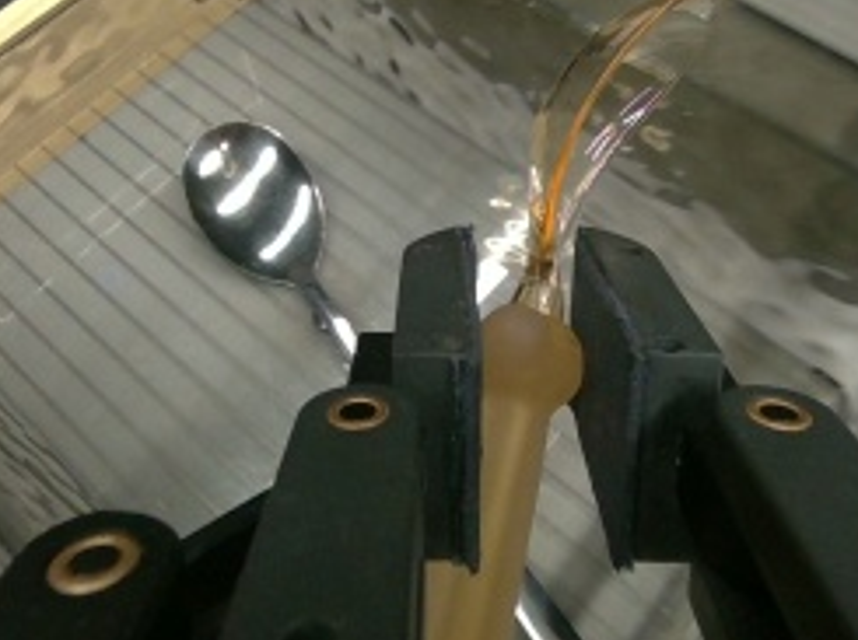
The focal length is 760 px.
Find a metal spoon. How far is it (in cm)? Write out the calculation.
Position in the image: (246, 176)
Opposite edges: (245, 272), (320, 209)
Size in the image = sqrt((320 - 245)**2 + (272 - 209)**2) = 98 px
Actual size ~ 2.8 cm
Distance = focal length * actual size / size in the image = 760 * 2.8 / 98 = 21.7 cm
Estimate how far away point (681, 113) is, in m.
0.176
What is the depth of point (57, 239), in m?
0.233
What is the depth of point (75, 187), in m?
0.242
